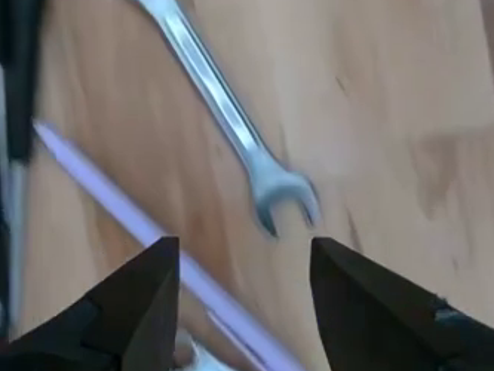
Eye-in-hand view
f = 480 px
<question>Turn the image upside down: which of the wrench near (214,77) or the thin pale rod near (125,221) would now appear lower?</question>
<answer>The wrench.</answer>
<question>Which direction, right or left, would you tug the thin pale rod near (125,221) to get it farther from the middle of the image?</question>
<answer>Left.</answer>
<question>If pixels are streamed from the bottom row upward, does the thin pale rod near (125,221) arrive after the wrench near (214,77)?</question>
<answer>No.</answer>
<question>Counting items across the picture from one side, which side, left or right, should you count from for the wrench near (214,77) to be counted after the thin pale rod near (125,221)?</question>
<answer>Left.</answer>
